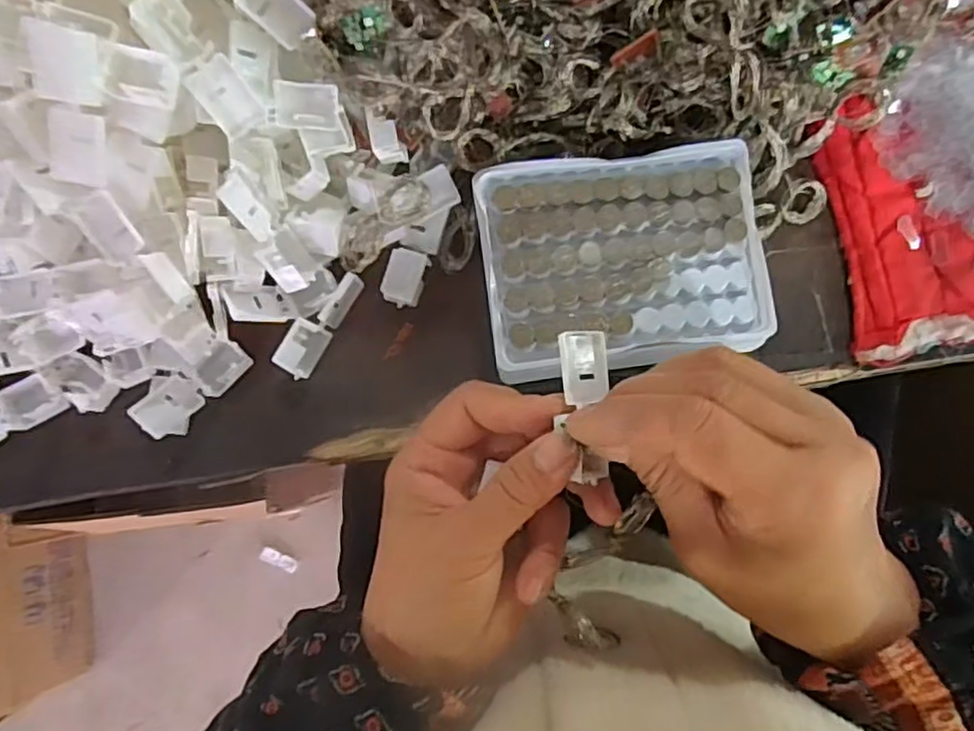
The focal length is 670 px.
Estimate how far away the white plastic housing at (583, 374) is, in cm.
25.3
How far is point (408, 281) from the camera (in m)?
0.324
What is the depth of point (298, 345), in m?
0.314
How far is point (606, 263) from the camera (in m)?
0.305
